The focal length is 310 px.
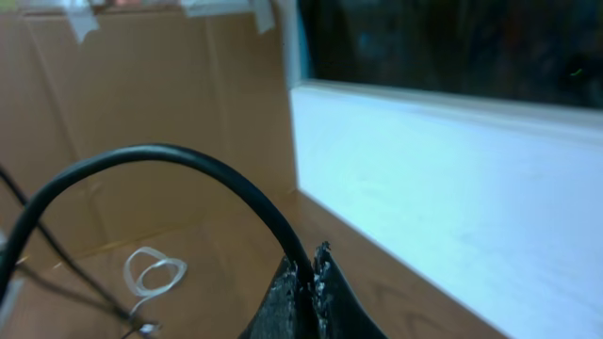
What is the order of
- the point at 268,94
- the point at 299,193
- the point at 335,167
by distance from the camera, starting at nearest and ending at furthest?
the point at 335,167 < the point at 268,94 < the point at 299,193

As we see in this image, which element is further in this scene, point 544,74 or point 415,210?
point 415,210

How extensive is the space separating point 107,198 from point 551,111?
0.958m

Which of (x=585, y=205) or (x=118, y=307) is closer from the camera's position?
(x=585, y=205)

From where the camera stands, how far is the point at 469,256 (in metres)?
0.537

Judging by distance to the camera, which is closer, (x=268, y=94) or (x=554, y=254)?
(x=554, y=254)

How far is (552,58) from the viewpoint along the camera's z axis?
1.305 ft

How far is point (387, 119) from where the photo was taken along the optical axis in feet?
2.093

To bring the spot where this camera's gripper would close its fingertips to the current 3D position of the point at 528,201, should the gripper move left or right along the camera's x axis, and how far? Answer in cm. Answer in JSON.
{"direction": "right", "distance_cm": 32.6}

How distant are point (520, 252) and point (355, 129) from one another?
1.344 ft

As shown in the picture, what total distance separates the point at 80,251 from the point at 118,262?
127mm

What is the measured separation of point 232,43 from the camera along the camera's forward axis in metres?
0.861

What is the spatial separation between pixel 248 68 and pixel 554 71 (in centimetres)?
71.9

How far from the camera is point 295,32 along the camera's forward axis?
0.926 m

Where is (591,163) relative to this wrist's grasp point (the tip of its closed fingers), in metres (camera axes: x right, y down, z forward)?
(0.346, -0.040, 0.264)

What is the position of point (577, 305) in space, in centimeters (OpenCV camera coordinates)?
(37.3, 18.5, 40.6)

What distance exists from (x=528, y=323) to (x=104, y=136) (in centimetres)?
95.8

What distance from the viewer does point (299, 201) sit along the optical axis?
39.88 inches

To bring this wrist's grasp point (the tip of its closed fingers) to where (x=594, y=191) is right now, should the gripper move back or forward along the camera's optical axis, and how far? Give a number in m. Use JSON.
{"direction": "forward", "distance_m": 0.267}

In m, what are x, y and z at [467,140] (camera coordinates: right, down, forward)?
(0.273, -0.044, 0.490)

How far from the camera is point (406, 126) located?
59.8cm

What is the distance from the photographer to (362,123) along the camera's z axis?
71.3cm

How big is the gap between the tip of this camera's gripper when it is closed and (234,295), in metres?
0.622

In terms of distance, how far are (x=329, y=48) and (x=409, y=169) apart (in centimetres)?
40.6

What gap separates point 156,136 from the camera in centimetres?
83.0

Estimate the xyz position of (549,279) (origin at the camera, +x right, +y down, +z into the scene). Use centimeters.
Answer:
(35.5, 15.7, 42.7)

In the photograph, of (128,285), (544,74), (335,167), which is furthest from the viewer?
(335,167)
